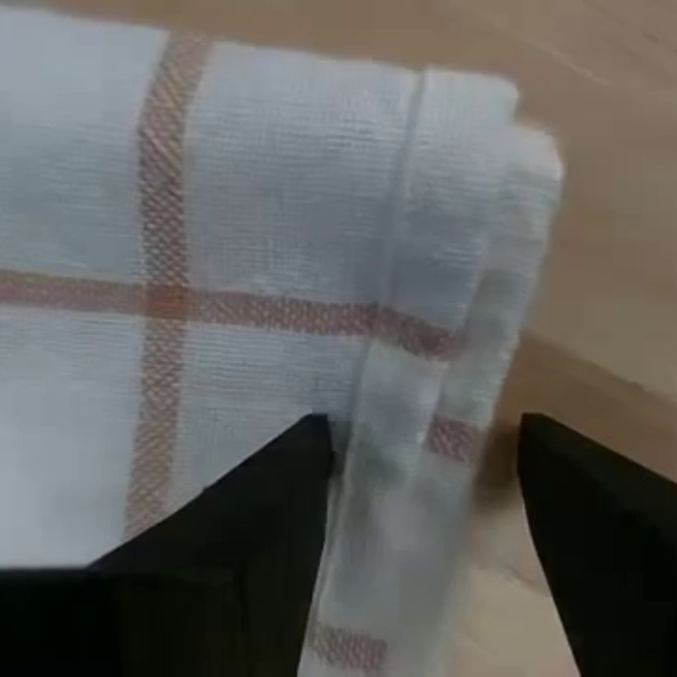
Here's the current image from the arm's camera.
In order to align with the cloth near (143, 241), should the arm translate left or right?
left
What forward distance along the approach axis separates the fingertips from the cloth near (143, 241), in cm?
0.8cm
